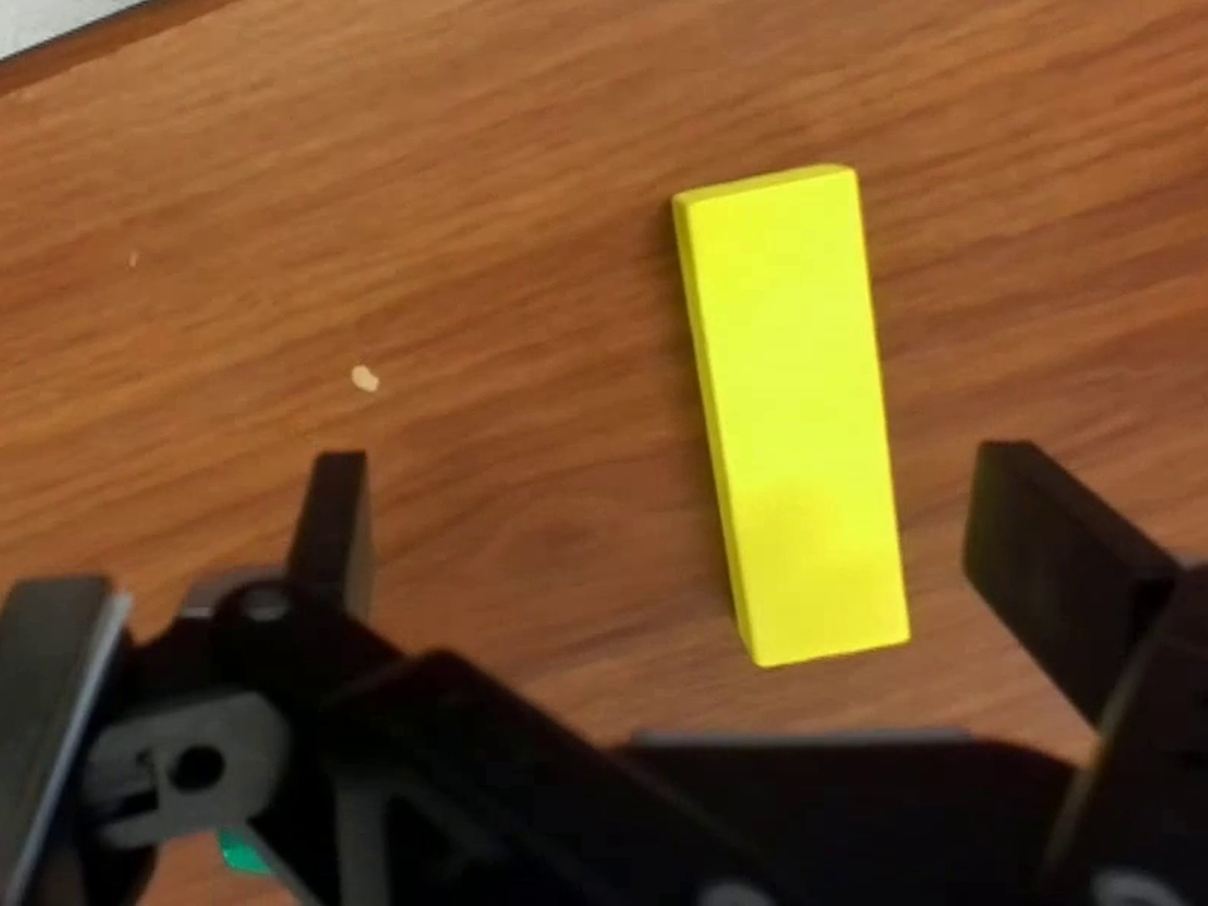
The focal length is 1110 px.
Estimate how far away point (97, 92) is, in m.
0.203
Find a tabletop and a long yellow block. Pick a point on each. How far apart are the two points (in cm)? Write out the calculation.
Tabletop: pixel (50, 393), depth ~ 21.7 cm
Long yellow block: pixel (796, 423), depth ~ 20.2 cm
Difference across the image ~ 14.2 cm
Depth difference = 21.7 - 20.2 = 1.5 cm
Distance = sqrt(difference across the image**2 + depth difference**2) = sqrt(14.2**2 + 1.5**2) = 14.3 cm
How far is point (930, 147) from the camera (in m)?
0.205
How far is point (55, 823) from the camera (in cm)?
8.5
